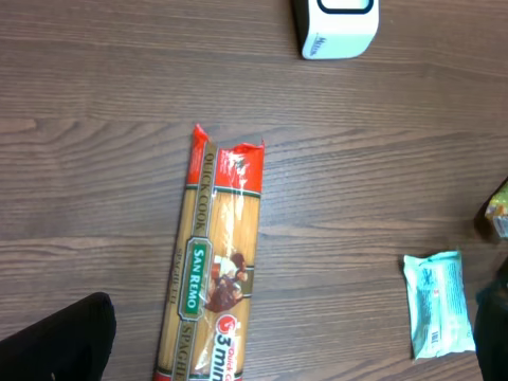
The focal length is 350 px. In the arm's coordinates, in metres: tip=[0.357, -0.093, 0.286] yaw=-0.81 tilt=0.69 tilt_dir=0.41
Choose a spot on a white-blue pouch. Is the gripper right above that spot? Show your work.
White-blue pouch: pixel (441, 334)
Spot straight below the gripper: (217, 270)
Offset right in the picture ≈ 0.279 m
Offset up in the picture ≈ -0.080 m
Picture right, in the arm's axes = (cos(yaw), sin(yaw)) = (cos(-0.81), sin(-0.81)) = (0.689, -0.724)
Picture up, in the arm's axes = (-sin(yaw), cos(yaw)) = (0.724, 0.689)
Move = offset right × picture right + offset up × picture up = 0.279 × (0.689, -0.724) + (-0.080) × (0.724, 0.689) = (0.134, -0.257) m
Goal = tip + move = (0.357, -0.093) + (0.134, -0.257) = (0.491, -0.350) m
Distance to move = √(0.134² + (-0.257)²) = 0.290 m
Lined up (within 0.02 m)? 0.290 ≥ 0.02, so no
